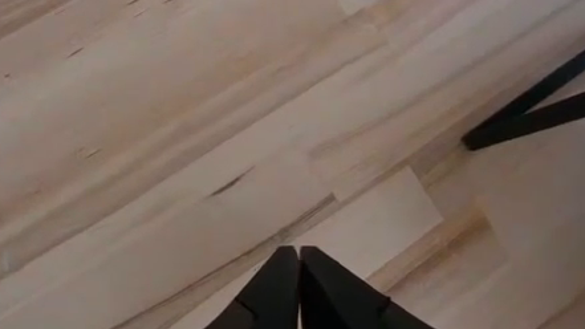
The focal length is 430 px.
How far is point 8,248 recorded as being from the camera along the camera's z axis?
0.210 meters

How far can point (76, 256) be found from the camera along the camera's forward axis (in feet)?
0.715

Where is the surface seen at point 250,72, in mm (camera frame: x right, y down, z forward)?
(-25, -53, 253)

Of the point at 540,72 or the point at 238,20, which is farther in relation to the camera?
the point at 540,72

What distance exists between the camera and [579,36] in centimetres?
31.0

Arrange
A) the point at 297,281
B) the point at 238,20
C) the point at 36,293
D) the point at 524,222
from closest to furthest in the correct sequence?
the point at 297,281 < the point at 36,293 < the point at 238,20 < the point at 524,222

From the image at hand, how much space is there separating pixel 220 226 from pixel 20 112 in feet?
0.406

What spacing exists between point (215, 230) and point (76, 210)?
0.076 metres

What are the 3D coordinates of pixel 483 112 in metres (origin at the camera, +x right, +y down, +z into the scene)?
(0.121, -0.033, 0.286)

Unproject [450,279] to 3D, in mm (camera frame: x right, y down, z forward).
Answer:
(97, 71, 267)

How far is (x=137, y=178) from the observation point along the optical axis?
23.1 centimetres

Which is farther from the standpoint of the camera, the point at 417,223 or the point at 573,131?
the point at 573,131

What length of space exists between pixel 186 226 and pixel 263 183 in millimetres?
50

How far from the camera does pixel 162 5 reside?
24.5 cm

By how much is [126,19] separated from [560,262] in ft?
1.006

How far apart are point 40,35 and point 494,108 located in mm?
275

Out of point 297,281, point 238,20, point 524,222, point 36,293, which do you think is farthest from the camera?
point 524,222

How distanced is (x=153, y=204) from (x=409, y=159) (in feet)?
0.508

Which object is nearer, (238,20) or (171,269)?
(171,269)

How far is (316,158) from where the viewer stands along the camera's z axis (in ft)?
0.841

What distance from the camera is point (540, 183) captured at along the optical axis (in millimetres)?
290

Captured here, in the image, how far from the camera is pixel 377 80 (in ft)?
0.890

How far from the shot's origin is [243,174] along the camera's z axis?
0.245 meters
